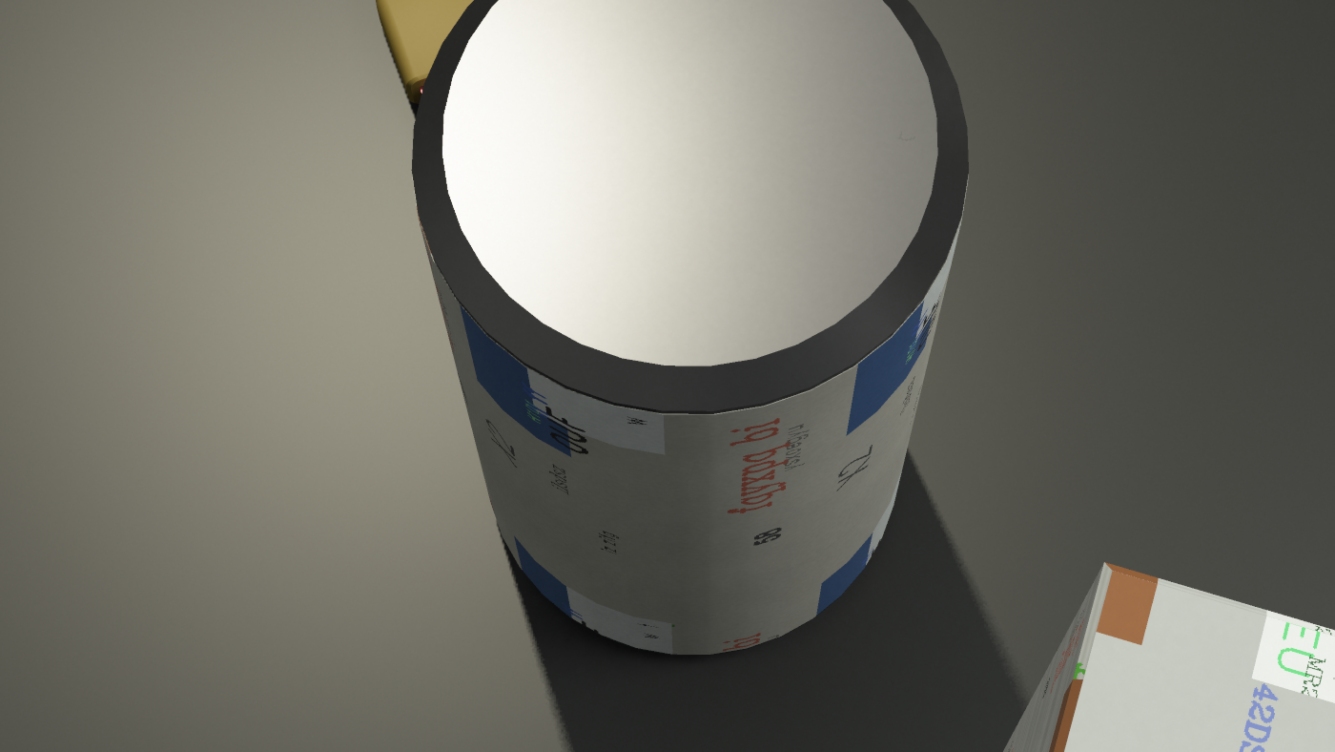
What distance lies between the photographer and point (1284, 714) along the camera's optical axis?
218 mm

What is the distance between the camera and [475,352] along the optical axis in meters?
0.309

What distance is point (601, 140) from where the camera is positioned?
11.75 inches

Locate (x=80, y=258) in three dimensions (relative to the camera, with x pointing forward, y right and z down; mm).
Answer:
(427, -98, -20)

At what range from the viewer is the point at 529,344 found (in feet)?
0.959

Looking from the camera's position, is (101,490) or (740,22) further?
(101,490)

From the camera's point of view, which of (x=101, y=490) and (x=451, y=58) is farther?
(x=101, y=490)

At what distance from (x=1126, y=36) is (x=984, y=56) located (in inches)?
0.98

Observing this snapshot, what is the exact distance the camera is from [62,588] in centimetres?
40.7

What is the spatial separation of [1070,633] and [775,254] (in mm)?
70

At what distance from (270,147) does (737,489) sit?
147 mm

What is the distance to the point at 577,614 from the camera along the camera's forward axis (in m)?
0.394

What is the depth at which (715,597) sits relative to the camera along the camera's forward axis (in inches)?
14.42

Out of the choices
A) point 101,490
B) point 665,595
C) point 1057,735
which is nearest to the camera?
point 1057,735

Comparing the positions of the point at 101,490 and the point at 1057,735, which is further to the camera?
the point at 101,490

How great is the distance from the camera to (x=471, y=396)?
13.27 inches

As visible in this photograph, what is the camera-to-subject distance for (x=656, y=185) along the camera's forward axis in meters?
0.296

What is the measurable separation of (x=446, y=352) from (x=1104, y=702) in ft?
0.713

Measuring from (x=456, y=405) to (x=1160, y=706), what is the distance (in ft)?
0.704

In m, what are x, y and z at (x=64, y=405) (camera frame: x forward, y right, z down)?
(0.418, -0.099, 0.005)

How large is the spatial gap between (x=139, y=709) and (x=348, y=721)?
3.3 centimetres

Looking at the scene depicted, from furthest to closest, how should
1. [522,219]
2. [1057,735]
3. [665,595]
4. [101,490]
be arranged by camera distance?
[101,490]
[665,595]
[522,219]
[1057,735]

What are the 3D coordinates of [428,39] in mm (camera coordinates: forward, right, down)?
(430, -40, -57)
